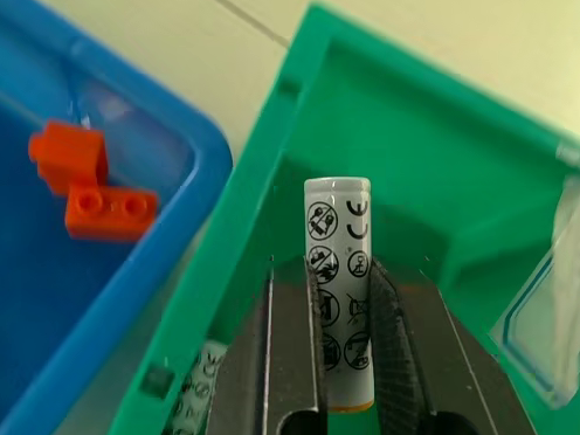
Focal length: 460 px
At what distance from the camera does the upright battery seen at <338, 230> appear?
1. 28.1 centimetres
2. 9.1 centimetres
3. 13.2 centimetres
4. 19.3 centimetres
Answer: 2
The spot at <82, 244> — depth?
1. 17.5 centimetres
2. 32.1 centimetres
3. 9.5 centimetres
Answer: 1
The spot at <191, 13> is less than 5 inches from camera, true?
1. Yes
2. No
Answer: 2
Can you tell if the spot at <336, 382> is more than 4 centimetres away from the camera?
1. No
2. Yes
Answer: 2
